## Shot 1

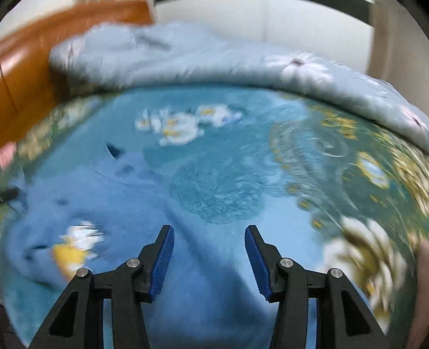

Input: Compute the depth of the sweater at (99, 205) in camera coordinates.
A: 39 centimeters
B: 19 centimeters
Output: B
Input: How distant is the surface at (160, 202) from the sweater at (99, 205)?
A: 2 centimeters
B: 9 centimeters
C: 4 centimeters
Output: B
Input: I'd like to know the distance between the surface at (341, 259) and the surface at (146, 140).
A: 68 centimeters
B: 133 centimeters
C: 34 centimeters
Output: C
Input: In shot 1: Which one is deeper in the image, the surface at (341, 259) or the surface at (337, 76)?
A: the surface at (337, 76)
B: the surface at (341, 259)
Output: A
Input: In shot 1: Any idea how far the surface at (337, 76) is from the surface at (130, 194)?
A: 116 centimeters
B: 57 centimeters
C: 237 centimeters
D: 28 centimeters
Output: B
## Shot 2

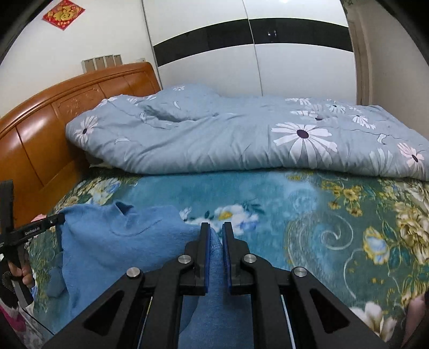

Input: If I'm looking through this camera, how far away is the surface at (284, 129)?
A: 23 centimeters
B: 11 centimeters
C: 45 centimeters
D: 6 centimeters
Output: C
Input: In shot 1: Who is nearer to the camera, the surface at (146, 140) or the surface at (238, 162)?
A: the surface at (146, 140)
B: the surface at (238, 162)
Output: B
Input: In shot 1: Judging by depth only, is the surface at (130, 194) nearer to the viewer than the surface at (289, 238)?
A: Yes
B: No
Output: B
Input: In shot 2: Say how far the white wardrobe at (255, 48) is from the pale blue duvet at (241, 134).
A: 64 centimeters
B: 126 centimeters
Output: B
